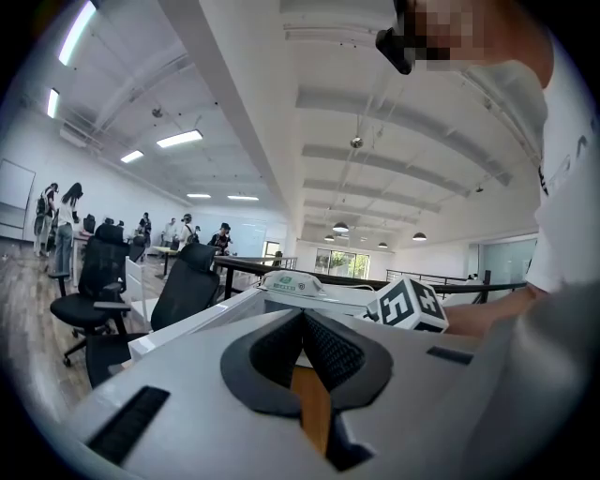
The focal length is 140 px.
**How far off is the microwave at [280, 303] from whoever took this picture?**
41.8 centimeters

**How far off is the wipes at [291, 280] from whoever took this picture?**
42.1 centimeters

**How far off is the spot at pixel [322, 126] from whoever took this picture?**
236.2 centimeters

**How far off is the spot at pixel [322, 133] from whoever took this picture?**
256.6 centimeters

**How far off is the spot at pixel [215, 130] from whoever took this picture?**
245.7 centimeters

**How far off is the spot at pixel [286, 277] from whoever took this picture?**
42.7 centimeters

